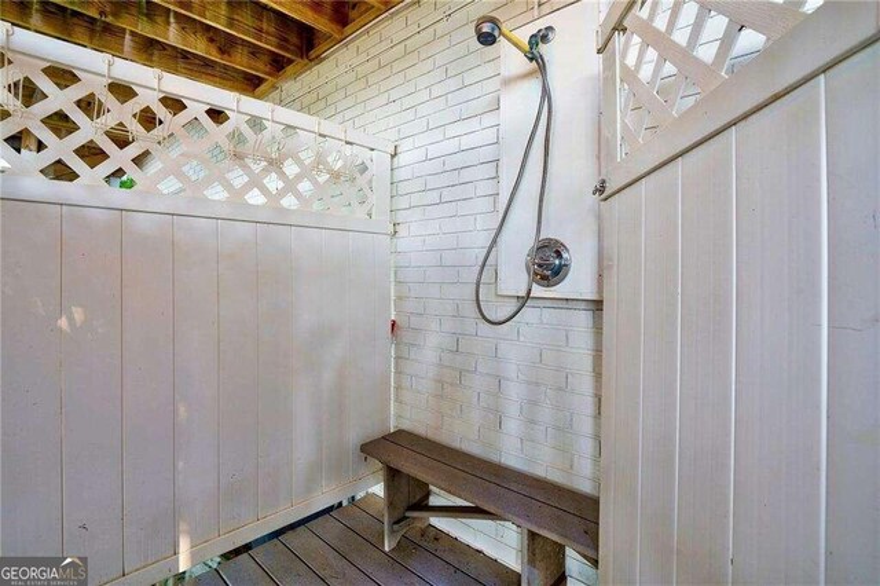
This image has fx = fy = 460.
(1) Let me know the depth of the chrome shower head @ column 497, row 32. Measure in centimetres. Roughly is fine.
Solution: Approximately 152 centimetres
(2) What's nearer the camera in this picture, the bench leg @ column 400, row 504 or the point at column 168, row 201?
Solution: The point at column 168, row 201
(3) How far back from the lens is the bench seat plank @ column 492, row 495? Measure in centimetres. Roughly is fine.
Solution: Approximately 159 centimetres
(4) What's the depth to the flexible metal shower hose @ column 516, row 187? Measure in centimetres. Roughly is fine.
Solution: Approximately 169 centimetres
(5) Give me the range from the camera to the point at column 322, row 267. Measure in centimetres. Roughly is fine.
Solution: Approximately 198 centimetres
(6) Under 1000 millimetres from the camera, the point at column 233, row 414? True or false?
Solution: False
